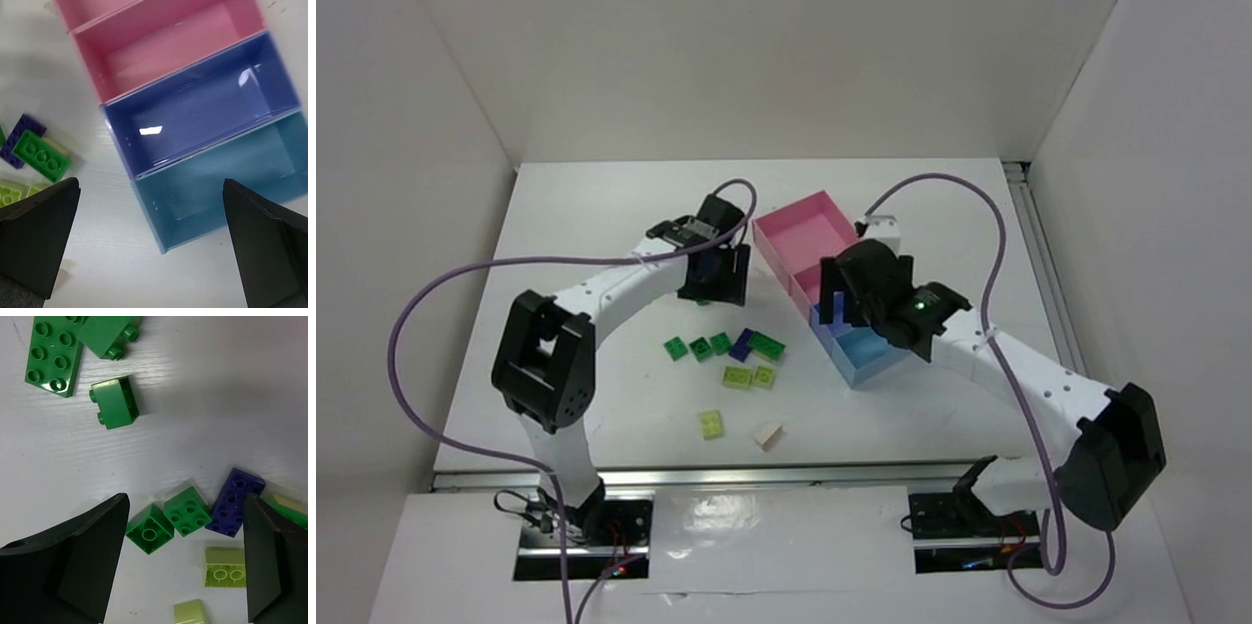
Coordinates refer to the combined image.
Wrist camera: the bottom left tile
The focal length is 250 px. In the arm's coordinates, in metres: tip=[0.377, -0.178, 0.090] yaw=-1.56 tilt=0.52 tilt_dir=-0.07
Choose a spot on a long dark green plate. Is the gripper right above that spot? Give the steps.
Long dark green plate: at (54, 354)
Spot straight below the gripper: (177, 461)
Error right in the picture ≈ -0.086 m
Error up in the picture ≈ 0.084 m
Picture right, in the arm's axes = (cos(yaw), sin(yaw)) = (cos(-1.56), sin(-1.56)) = (0.011, -1.000)
Picture up, in the arm's axes = (-sin(yaw), cos(yaw)) = (1.000, 0.011)
Move = error right · picture right + error up · picture up = -0.086 · (0.011, -1.000) + 0.084 · (1.000, 0.011) = (0.083, 0.087) m
New position = tip + move = (0.377, -0.178) + (0.083, 0.087) = (0.460, -0.091) m
Length of the move = √(0.083² + 0.087²) = 0.120 m
Lined up (within 0.02 m)? 0.120 ≥ 0.02, so no
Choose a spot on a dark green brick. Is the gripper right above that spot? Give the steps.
Dark green brick: at (299, 518)
Spot straight below the gripper: (177, 461)
Error right in the picture ≈ 0.102 m
Error up in the picture ≈ -0.041 m
Picture right, in the arm's axes = (cos(yaw), sin(yaw)) = (cos(-1.56), sin(-1.56)) = (0.011, -1.000)
Picture up, in the arm's axes = (-sin(yaw), cos(yaw)) = (1.000, 0.011)
Move = error right · picture right + error up · picture up = 0.102 · (0.011, -1.000) + (-0.041) · (1.000, 0.011) = (-0.040, -0.102) m
New position = tip + move = (0.377, -0.178) + (-0.040, -0.102) = (0.337, -0.280) m
Length of the move = √((-0.040)² + (-0.102)²) = 0.110 m
Lined up (within 0.02 m)? 0.110 ≥ 0.02, so no
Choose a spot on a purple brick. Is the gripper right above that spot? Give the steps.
Purple brick: at (239, 502)
Spot straight below the gripper: (177, 461)
Error right in the picture ≈ 0.054 m
Error up in the picture ≈ -0.036 m
Picture right, in the arm's axes = (cos(yaw), sin(yaw)) = (cos(-1.56), sin(-1.56)) = (0.011, -1.000)
Picture up, in the arm's axes = (-sin(yaw), cos(yaw)) = (1.000, 0.011)
Move = error right · picture right + error up · picture up = 0.054 · (0.011, -1.000) + (-0.036) · (1.000, 0.011) = (-0.035, -0.054) m
New position = tip + move = (0.377, -0.178) + (-0.035, -0.054) = (0.342, -0.232) m
Length of the move = √((-0.035)² + (-0.054)²) = 0.064 m
Lined up (within 0.02 m)? 0.064 ≥ 0.02, so no
